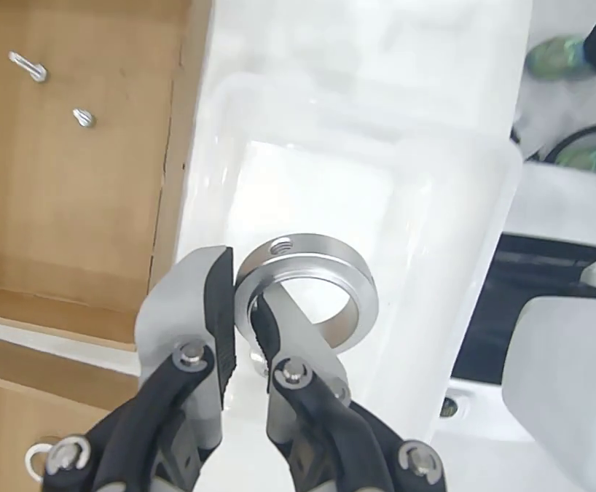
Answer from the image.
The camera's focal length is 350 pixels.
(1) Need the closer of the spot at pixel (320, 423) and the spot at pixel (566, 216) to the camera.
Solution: The spot at pixel (320, 423)
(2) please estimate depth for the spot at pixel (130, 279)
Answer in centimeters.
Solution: 31.3 cm
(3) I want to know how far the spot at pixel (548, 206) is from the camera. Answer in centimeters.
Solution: 73.1 cm
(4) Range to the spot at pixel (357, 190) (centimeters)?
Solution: 32.9 cm
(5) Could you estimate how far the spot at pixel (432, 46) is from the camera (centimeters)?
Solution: 32.7 cm
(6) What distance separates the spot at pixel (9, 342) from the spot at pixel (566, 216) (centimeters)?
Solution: 93.1 cm
